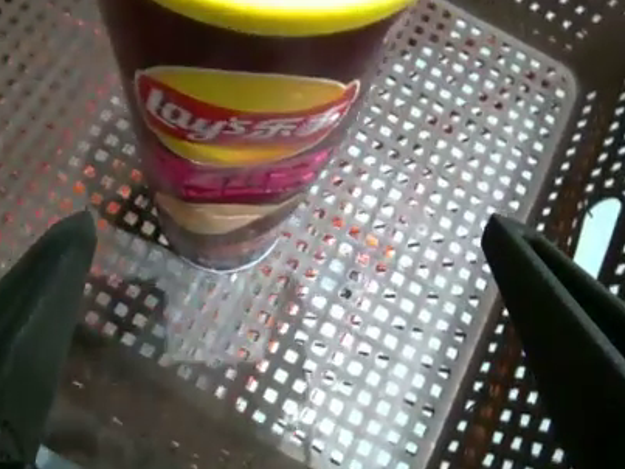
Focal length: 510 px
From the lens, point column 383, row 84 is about 0.31 m away.
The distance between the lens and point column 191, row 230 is 0.20 m.
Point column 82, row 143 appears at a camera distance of 0.26 m.
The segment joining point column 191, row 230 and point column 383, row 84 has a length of 0.17 m.
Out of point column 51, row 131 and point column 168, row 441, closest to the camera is point column 168, row 441.
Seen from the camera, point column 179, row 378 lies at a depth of 0.24 m.
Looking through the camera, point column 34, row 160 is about 0.26 m away.
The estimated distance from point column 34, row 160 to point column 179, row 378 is 0.14 m.
